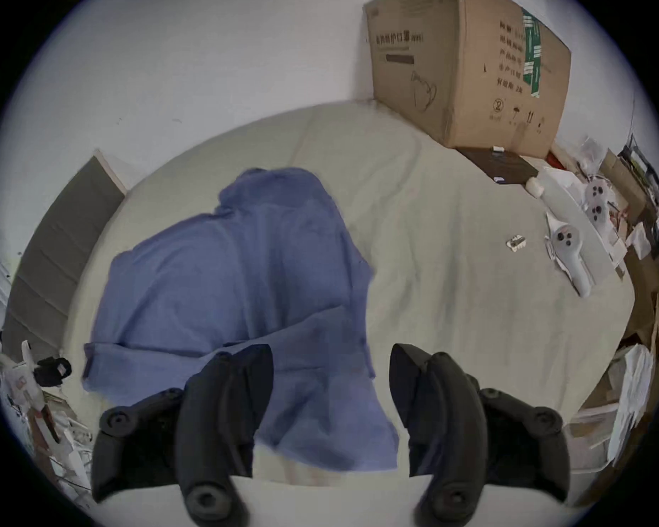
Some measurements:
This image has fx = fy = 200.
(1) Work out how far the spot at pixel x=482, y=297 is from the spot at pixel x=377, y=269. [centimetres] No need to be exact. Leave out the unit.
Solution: 14
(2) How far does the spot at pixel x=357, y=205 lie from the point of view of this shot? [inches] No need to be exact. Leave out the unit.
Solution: 12
